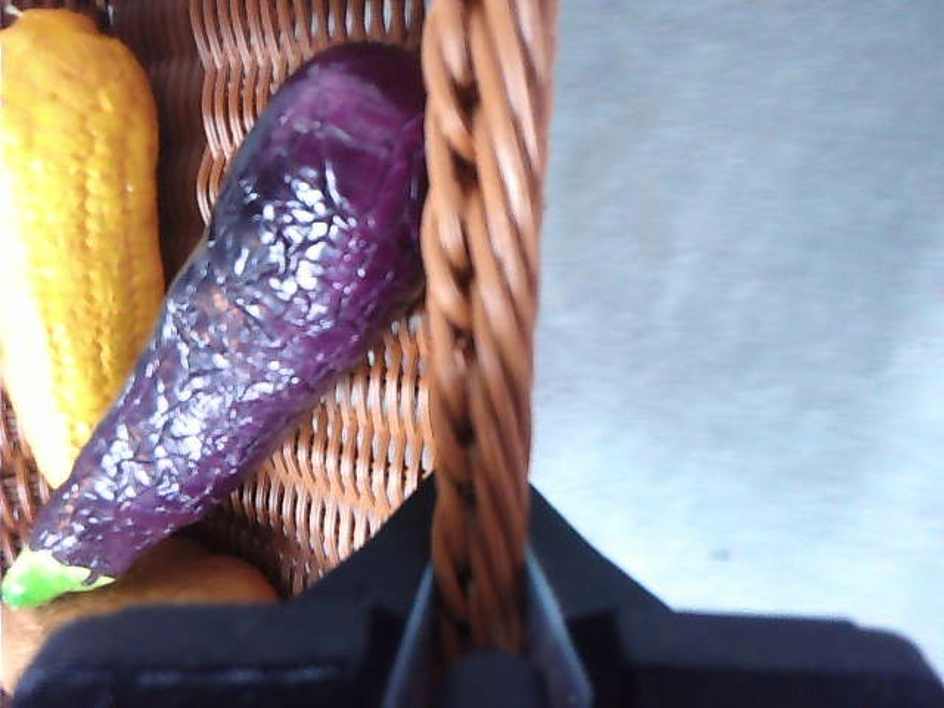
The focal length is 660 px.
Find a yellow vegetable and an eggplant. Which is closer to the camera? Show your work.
Yellow vegetable: pixel (74, 238), depth: about 18.3 cm
Eggplant: pixel (266, 326), depth: about 13.9 cm
Comparison: 13.9 < 18.3
Answer: eggplant
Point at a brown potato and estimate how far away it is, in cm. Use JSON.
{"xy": [177, 577], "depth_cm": 20.2}
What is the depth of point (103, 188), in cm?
18.5
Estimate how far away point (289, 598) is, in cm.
20.1
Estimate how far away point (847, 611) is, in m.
0.264
